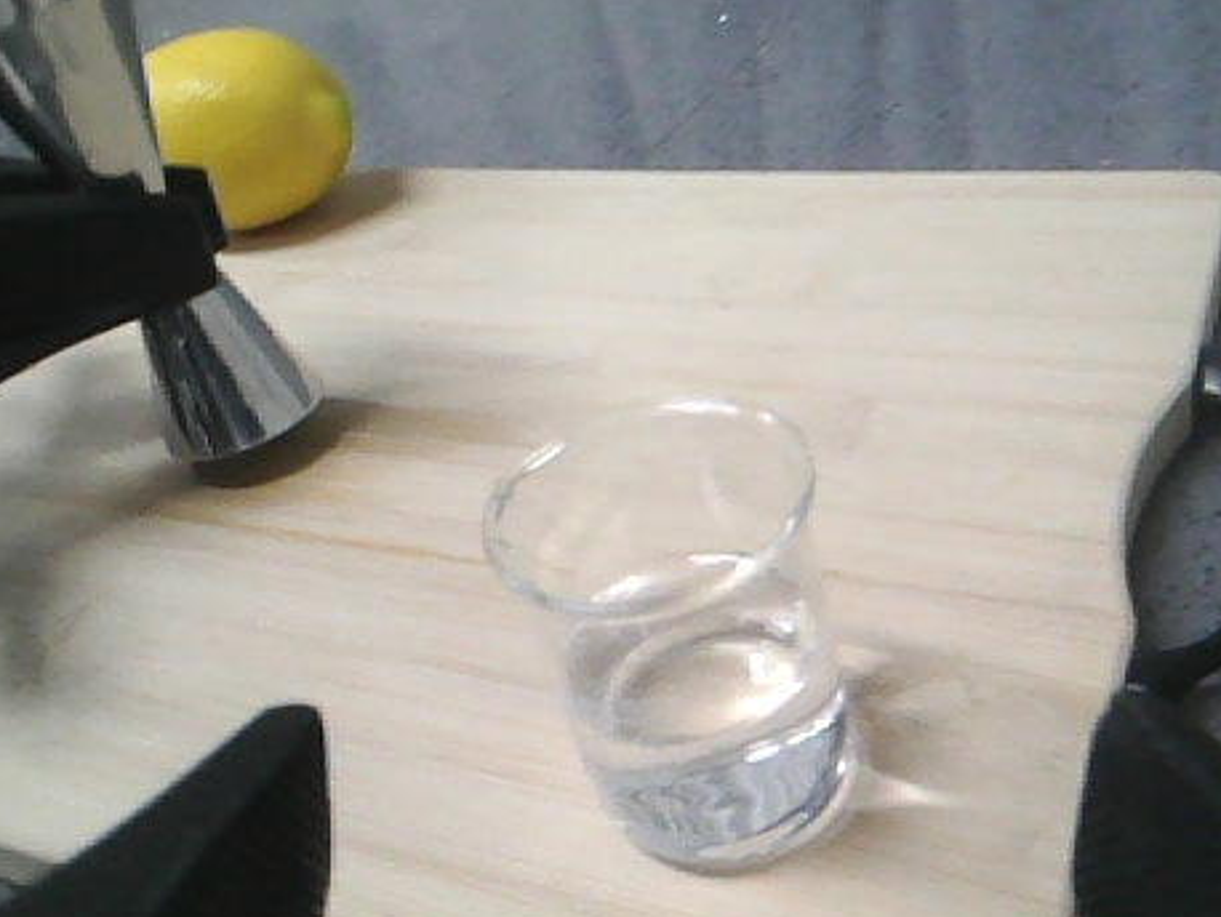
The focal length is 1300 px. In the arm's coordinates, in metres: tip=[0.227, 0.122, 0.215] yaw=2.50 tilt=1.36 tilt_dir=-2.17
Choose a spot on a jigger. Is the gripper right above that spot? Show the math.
Jigger: at (222, 371)
Spot straight below the gripper: below the picture
Offset right in the picture ~ -0.129 m
Offset up in the picture ~ 0.192 m
Picture right, in the arm's axes = (cos(yaw), sin(yaw)) = (cos(2.50), sin(2.50)) = (-0.801, 0.598)
Picture up, in the arm's axes = (-sin(yaw), cos(yaw)) = (-0.598, -0.801)
Move = offset right * picture right + offset up * picture up = -0.129 * (-0.801, 0.598) + 0.192 * (-0.598, -0.801) = (-0.011, -0.231) m
Target = tip + move = (0.227, 0.122) + (-0.011, -0.231) = (0.216, -0.109) m
Length of the move = sqrt((-0.011)**2 + (-0.231)**2) = 0.231 m
Lined up (within 0.02 m)? 0.231 >= 0.02, so no
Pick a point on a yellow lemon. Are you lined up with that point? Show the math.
Yellow lemon: at (251, 121)
Spot straight below the gripper: below the picture
Offset right in the picture ~ -0.149 m
Offset up in the picture ~ 0.317 m
Picture right, in the arm's axes = (cos(yaw), sin(yaw)) = (cos(2.50), sin(2.50)) = (-0.801, 0.598)
Picture up, in the arm's axes = (-sin(yaw), cos(yaw)) = (-0.598, -0.801)
Move = offset right * picture right + offset up * picture up = -0.149 * (-0.801, 0.598) + 0.317 * (-0.598, -0.801) = (-0.070, -0.343) m
Target = tip + move = (0.227, 0.122) + (-0.070, -0.343) = (0.157, -0.221) m
Length of the move = sqrt((-0.070)**2 + (-0.343)**2) = 0.350 m
Lined up (within 0.02 m)? 0.350 >= 0.02, so no
